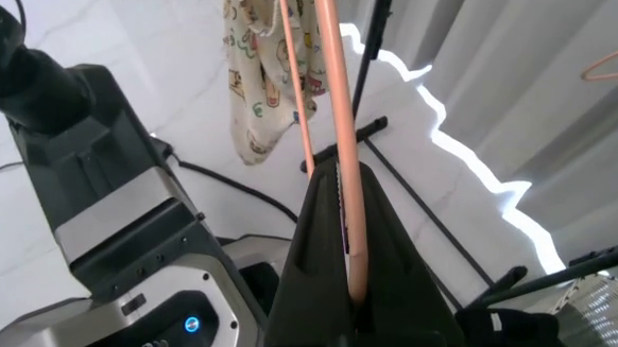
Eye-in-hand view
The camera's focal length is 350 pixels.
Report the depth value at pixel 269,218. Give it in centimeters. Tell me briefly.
118.8 cm.

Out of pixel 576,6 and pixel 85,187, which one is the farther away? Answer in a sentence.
Pixel 576,6 is further.

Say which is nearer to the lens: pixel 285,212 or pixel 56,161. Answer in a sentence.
Pretty sure it's pixel 56,161.

